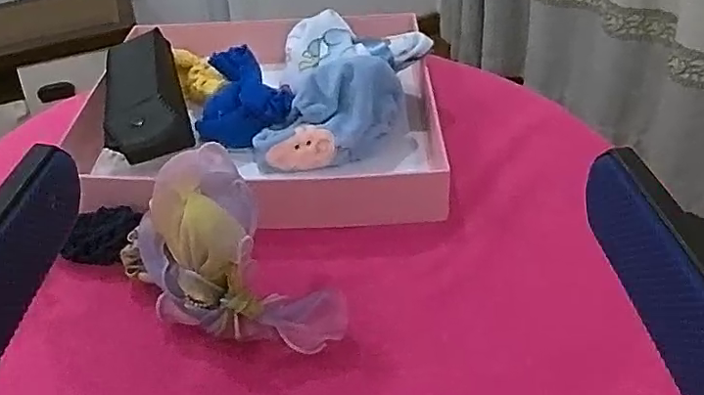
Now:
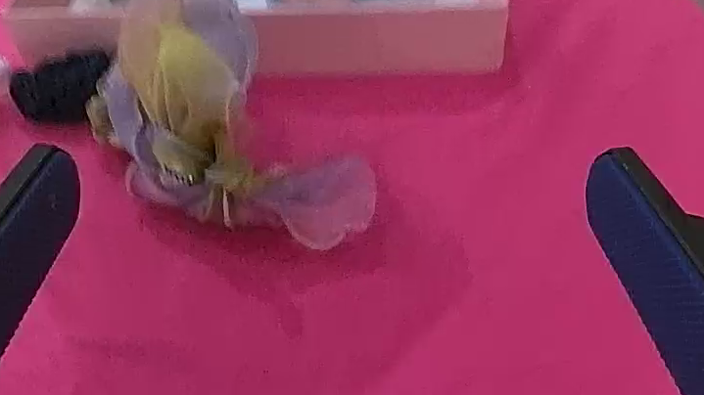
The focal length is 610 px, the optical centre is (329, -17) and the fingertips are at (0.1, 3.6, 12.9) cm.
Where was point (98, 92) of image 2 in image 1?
[129, 241]
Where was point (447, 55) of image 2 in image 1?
[404, 210]
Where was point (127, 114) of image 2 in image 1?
[155, 256]
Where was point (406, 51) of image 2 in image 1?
[371, 208]
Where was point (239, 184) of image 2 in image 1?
[246, 308]
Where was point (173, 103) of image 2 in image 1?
[196, 249]
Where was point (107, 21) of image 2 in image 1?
[131, 185]
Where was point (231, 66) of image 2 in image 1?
[240, 223]
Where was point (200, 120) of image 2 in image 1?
[217, 262]
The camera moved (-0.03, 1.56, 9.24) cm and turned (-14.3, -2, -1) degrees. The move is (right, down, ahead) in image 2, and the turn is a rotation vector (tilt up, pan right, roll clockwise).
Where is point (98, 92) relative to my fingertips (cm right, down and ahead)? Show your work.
Match in image 1: (129, 241)
Lens distortion: too large to triangulate
Depth ≈ 29.6 cm
Right of the camera ≈ -11.9 cm
Down from the camera ≈ 5.6 cm
From the fingertips = (right, down, depth) − fingertips = (-11.9, 5.6, 29.6) − (0.1, 3.6, 12.9) = (-12.0, 2.0, 16.7) cm
Between the fingers? no
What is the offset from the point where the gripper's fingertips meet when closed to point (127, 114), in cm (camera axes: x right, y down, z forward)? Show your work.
Match in image 1: (155, 256)
Lens distortion: too large to triangulate
Depth ≈ 26.1 cm
Right of the camera ≈ -9.1 cm
Down from the camera ≈ 6.0 cm
From the fingertips = (right, down, depth) − fingertips = (-9.1, 6.0, 26.1) − (0.1, 3.6, 12.9) = (-9.2, 2.4, 13.2) cm
Between the fingers? no
